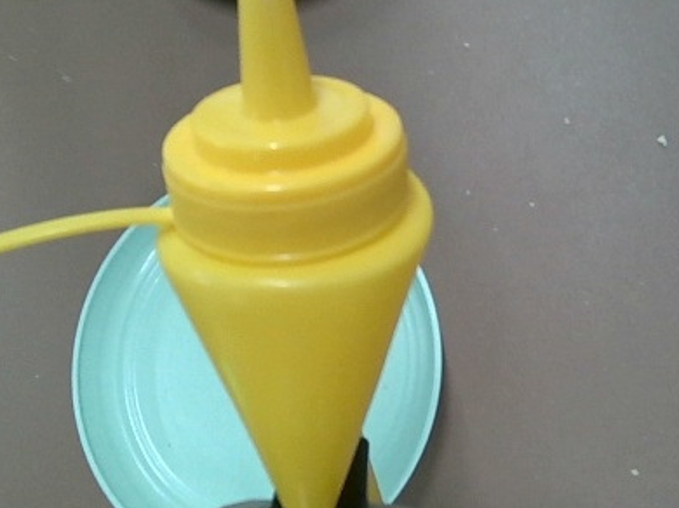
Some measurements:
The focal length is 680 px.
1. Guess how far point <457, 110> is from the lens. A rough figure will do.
The distance between the lens and point <457, 110> is 14 inches.
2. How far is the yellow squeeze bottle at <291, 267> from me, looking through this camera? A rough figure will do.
The range from the camera to the yellow squeeze bottle at <291, 267> is 4 inches.
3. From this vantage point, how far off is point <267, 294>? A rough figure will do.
Point <267, 294> appears at a camera distance of 4 inches.
